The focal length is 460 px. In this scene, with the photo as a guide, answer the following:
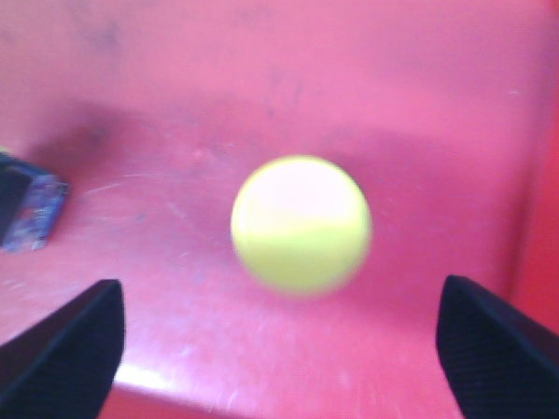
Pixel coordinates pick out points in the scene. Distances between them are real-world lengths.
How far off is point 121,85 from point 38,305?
0.106 metres

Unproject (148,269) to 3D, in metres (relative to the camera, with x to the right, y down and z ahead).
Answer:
(-0.058, 0.027, 0.207)

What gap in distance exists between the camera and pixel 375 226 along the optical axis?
202mm

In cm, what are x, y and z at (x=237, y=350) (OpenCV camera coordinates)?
(-1.8, 6.1, 20.3)

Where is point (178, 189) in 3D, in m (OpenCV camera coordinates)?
(-0.046, -0.009, 0.209)

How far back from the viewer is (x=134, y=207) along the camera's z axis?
0.210 meters

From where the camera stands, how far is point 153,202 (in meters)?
0.209

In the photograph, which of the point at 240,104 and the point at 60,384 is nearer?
the point at 60,384

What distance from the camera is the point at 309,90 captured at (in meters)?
0.209

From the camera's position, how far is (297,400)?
0.199 metres

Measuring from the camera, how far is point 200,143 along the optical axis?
0.690ft

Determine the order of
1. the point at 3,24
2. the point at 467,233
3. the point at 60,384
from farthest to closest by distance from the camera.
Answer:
the point at 3,24
the point at 467,233
the point at 60,384

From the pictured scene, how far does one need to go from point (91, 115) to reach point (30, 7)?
63 mm

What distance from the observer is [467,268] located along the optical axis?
0.199 m

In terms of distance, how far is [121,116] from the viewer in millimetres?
214

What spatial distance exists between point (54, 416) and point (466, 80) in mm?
199

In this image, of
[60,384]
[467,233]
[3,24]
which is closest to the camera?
[60,384]

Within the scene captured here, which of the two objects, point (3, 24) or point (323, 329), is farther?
point (3, 24)

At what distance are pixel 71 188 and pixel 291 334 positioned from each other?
11.9 centimetres

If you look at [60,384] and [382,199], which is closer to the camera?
[60,384]

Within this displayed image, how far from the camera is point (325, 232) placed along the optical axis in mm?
130

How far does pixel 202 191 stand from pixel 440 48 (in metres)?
0.126

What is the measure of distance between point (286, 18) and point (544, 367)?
182mm
